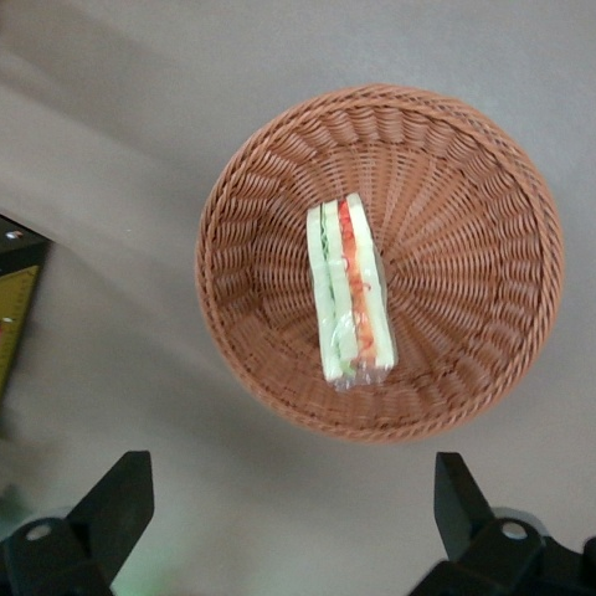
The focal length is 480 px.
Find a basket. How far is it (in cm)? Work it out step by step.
Position in the image: (479, 200)
Opposite edges: (229, 364), (531, 163)
Apparent size = sqrt((531 - 229)**2 + (364 - 163)**2) = 363 px
Actual size ~ 29.1 cm
Distance from the camera = focal length * actual size / apparent size = 480 * 29.1 / 363 = 38.5 cm
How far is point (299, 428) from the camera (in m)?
0.49
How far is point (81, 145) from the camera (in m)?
0.43
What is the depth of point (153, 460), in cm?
52.2
